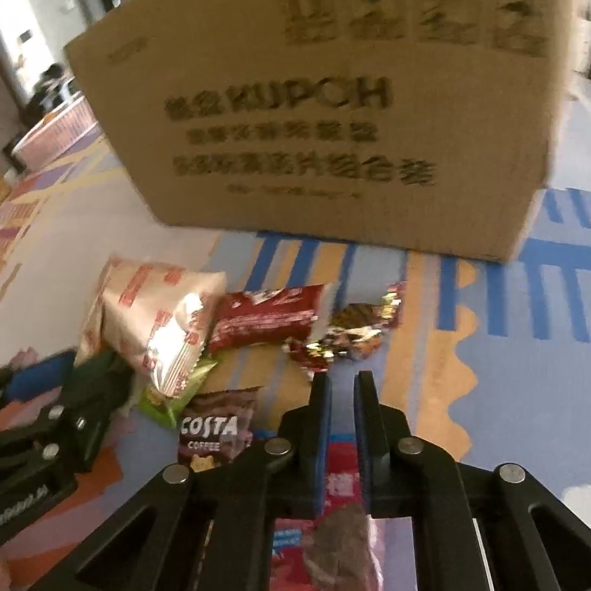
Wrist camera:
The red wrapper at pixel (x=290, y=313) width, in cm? 2.3
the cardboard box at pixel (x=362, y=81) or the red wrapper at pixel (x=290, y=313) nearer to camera cardboard box
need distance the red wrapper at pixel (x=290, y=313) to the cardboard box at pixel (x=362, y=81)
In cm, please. 9.5
